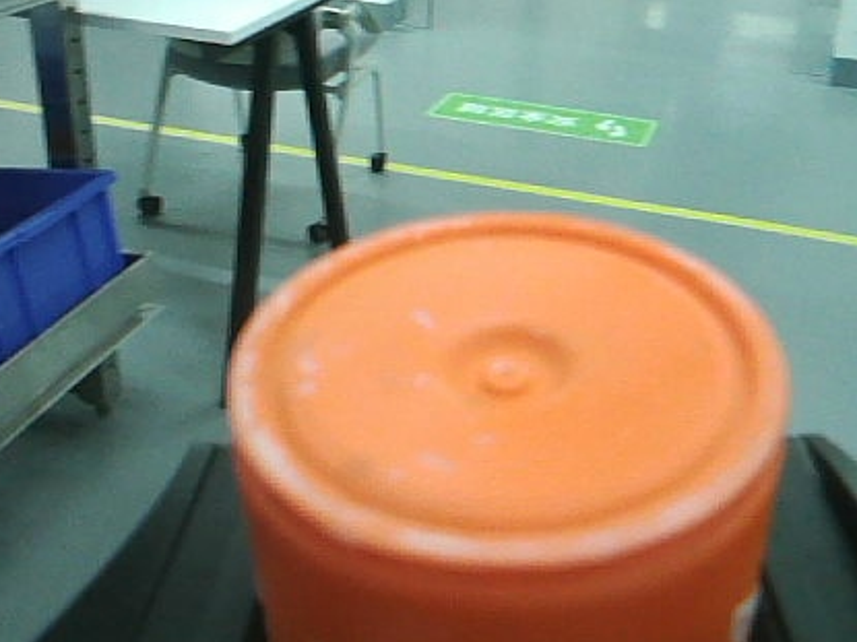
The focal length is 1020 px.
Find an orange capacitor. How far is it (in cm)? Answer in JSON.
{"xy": [506, 407], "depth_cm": 7.8}
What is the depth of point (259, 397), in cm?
7.9
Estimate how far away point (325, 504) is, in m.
0.071
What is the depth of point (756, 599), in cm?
8.3
